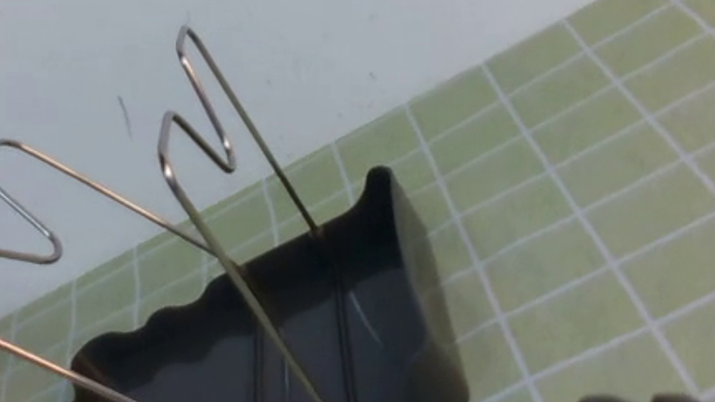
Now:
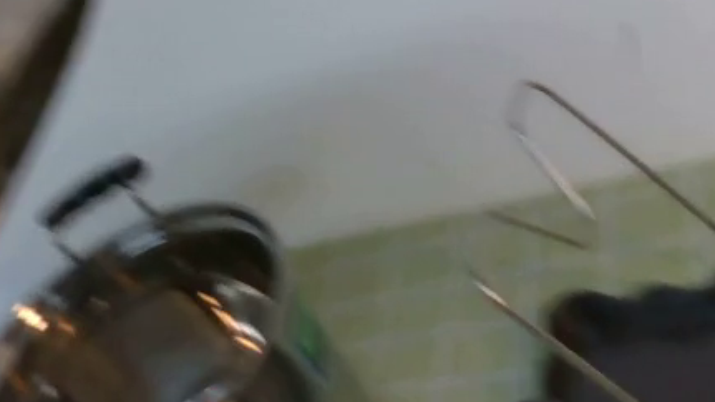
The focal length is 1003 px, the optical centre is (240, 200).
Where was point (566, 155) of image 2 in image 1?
[86, 228]
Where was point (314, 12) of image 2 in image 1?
out of view
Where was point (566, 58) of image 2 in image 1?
[56, 133]
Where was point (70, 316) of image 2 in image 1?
out of view
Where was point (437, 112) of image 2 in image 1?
out of view
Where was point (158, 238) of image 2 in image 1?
out of view
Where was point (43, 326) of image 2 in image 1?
out of view
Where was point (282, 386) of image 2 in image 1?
out of view
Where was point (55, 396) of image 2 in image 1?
out of view
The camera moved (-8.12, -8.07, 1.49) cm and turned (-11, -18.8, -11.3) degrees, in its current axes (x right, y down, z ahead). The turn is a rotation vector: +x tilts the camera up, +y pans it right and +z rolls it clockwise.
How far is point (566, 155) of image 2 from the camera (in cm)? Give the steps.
Match in image 1: (86, 228)
Lens distortion: small
Corrected for the turn = (86, 228) rotated by (11, 18.8, 11.3) degrees = (434, 35)
Parallax in x = 434 - 566 = -132 px
Pixels from centre = 434 - 240 = 194 px
Depth = (focal length * move right - pixels from centre * move ahead) / parallax = (1003 * (-8.12) - 194 * 1.49) / (-132) = (-8144.36 - 289.06) / (-132) = -8433.42 / (-132) = 63.9 cm
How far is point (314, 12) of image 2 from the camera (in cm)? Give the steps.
Match in image 1: out of view, so can't triangulate
Depth: about 63.5 cm
